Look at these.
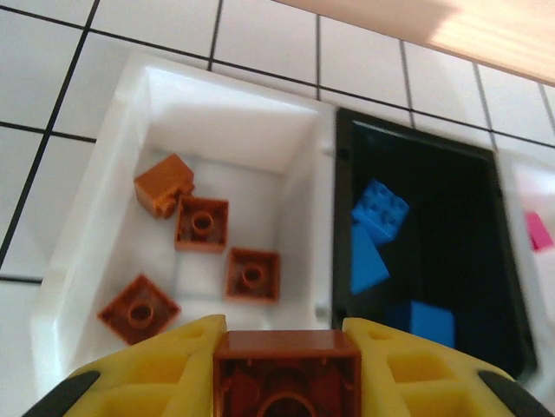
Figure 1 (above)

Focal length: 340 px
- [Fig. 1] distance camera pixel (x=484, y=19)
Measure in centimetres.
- 36.5 centimetres from the camera.
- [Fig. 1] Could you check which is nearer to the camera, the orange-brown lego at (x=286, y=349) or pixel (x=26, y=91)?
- Going with the orange-brown lego at (x=286, y=349).
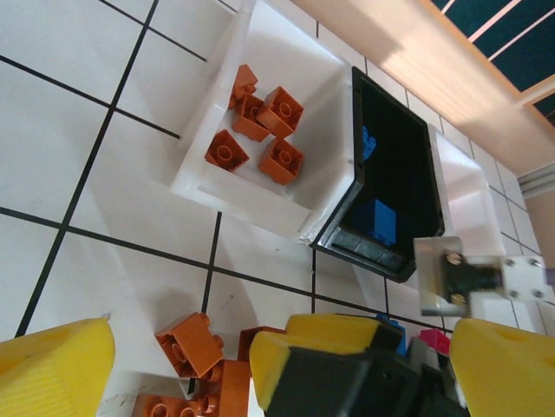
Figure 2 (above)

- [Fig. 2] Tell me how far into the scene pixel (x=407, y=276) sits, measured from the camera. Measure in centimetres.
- It's 33.3 centimetres away.
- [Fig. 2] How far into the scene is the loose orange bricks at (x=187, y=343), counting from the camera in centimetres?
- About 19.6 centimetres from the camera.
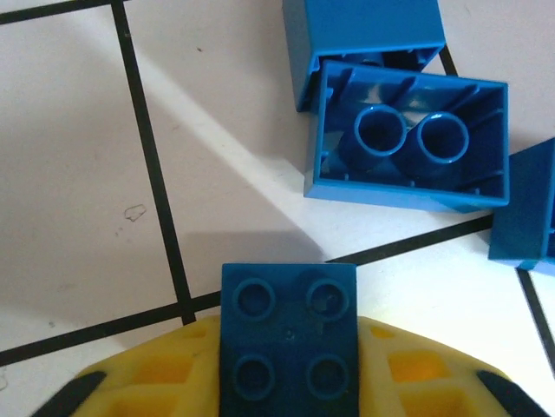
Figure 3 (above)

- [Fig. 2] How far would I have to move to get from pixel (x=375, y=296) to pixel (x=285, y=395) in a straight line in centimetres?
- They're about 21.4 centimetres apart.
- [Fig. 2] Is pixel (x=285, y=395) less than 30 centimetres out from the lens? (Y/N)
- Y
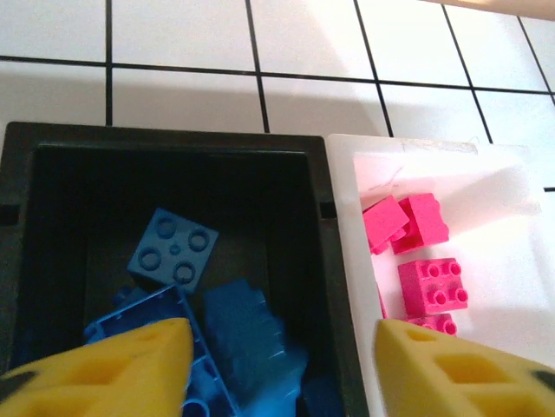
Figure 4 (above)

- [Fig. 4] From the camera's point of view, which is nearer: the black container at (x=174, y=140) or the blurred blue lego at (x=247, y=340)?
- Closer: the black container
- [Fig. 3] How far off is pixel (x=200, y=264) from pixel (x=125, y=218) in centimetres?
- 2.6 centimetres or so.
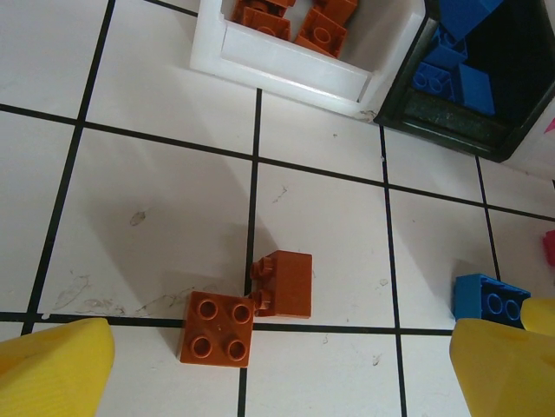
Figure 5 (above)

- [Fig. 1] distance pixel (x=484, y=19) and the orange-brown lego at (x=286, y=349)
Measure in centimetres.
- 43.6 centimetres
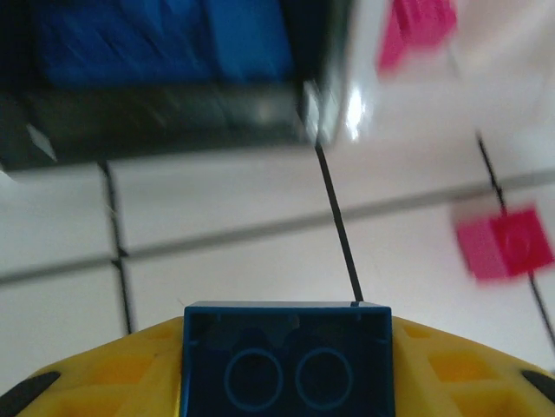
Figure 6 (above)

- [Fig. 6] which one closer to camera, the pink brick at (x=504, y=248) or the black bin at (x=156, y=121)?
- Looks like the black bin.
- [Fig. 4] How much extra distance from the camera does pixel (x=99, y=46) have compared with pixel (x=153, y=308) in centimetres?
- It's 8.3 centimetres deeper.
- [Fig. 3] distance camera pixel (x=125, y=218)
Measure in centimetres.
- About 10.0 centimetres from the camera.
